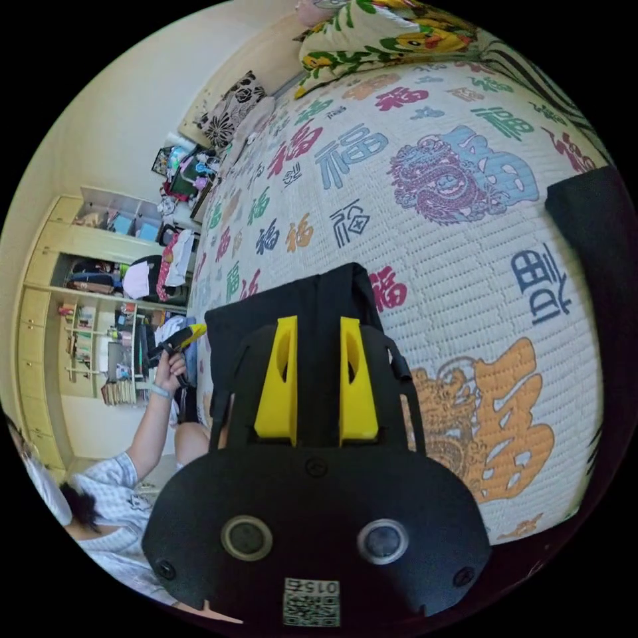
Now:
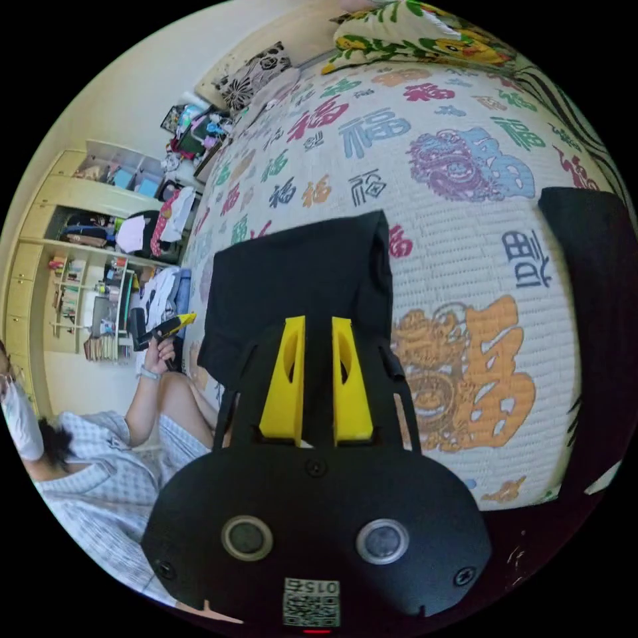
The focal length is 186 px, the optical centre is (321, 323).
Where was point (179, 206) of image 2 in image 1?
[180, 250]
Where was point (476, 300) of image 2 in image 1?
[487, 350]
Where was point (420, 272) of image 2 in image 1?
[418, 323]
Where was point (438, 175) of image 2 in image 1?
[426, 195]
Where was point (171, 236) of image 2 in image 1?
[175, 281]
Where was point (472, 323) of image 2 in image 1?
[483, 380]
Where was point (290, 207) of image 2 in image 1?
[275, 253]
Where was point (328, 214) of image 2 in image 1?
[312, 260]
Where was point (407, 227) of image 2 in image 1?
[398, 268]
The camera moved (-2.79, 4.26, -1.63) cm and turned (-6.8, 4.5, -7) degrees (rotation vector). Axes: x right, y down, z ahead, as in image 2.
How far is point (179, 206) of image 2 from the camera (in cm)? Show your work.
Same point in image 1: (180, 250)
Lens distortion: too large to triangulate
Depth ≈ 89.2 cm
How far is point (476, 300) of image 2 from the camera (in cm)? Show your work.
Same point in image 1: (487, 350)
Lens distortion: too large to triangulate
Depth ≈ 13.3 cm
